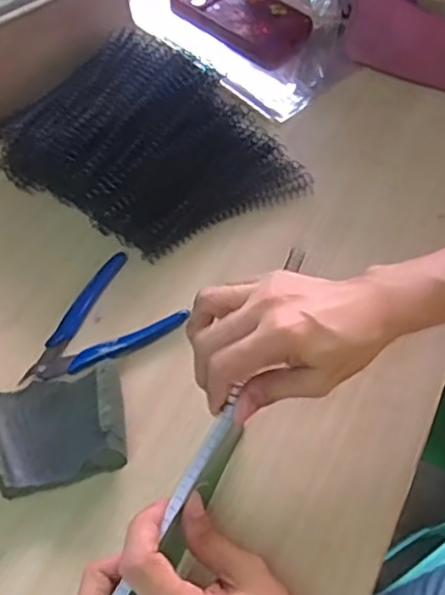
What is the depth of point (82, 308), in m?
0.488
